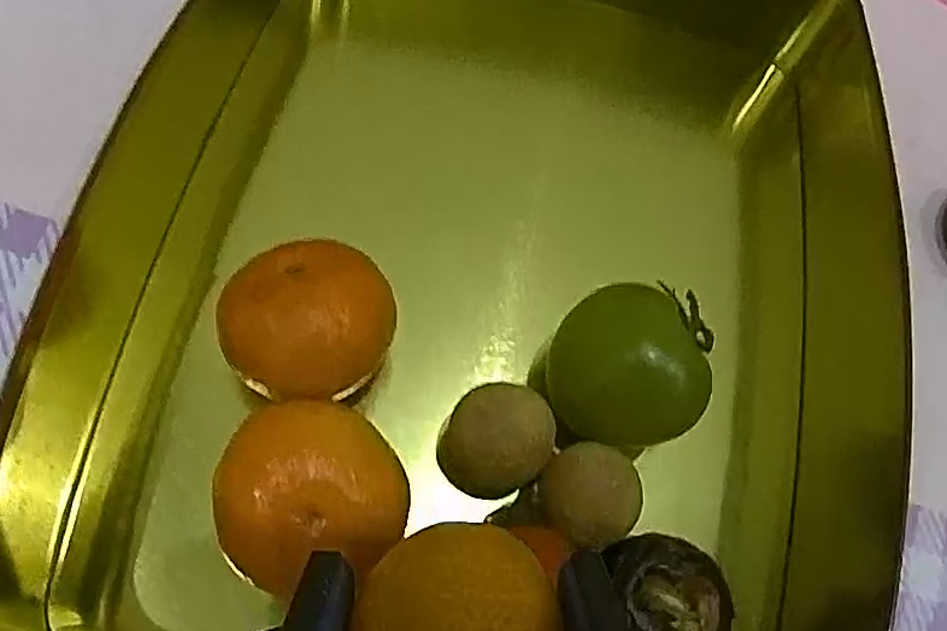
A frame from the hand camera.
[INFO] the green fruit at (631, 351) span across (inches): 1.4
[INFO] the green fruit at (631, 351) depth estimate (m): 0.154
